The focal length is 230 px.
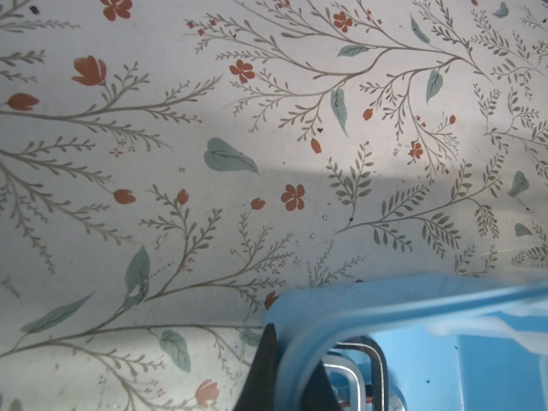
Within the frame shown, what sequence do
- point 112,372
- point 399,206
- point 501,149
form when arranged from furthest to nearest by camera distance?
point 501,149, point 399,206, point 112,372

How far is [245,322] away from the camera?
131mm

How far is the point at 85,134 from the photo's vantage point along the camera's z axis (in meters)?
0.124

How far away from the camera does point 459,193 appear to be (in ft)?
0.590

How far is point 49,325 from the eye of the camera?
0.111 m

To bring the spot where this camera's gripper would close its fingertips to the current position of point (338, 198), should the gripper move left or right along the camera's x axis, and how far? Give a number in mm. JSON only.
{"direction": "right", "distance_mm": 40}

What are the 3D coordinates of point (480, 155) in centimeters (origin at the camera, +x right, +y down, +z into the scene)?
(18.0, -4.1, 19.1)

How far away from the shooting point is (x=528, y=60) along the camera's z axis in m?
0.222

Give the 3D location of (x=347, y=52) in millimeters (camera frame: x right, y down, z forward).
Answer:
(55, -106, 169)

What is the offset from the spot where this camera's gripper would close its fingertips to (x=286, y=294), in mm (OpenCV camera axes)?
(4, -2, 44)

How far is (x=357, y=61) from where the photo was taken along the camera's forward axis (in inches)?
6.71

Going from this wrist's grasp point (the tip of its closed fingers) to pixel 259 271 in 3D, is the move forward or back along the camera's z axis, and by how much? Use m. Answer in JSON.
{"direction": "forward", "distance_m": 0.042}

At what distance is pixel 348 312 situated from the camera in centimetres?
7.4

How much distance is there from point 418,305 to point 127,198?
0.460 ft

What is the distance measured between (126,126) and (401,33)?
0.214 m

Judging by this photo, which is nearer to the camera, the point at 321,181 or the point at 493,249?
the point at 321,181

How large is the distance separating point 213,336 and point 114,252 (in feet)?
0.214

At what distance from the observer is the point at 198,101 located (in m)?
0.139

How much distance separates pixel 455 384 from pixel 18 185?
0.272m

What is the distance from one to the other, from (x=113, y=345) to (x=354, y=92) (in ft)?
0.665

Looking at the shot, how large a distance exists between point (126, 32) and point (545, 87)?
378 millimetres

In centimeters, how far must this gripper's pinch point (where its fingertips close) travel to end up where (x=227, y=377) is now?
5.6

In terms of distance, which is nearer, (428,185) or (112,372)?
(112,372)

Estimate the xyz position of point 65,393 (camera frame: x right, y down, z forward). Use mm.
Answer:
(-94, 80, 110)

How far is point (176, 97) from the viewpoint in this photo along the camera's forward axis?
13.7 centimetres

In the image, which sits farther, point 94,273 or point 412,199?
point 412,199

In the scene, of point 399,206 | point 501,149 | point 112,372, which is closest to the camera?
point 112,372
